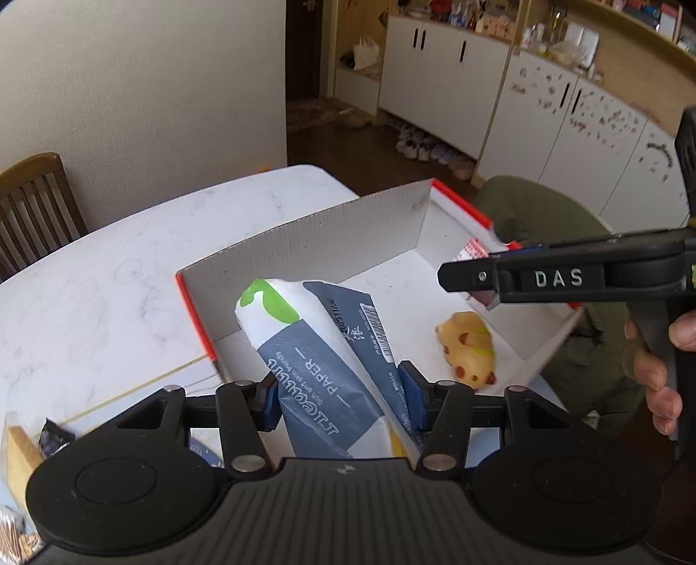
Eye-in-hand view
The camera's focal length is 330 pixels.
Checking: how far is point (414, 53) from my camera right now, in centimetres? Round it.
Point (414, 53) has a depth from the camera of 169 cm.
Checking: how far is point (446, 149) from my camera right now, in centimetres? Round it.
Point (446, 149) has a depth from the camera of 200 cm.
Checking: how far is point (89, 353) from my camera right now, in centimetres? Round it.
Point (89, 353) has a depth from the camera of 27 cm.
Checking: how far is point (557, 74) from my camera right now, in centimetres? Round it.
Point (557, 74) has a depth from the camera of 107 cm.
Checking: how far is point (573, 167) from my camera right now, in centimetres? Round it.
Point (573, 167) has a depth from the camera of 126 cm.
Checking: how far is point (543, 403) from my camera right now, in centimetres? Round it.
Point (543, 403) has a depth from the camera of 8 cm.
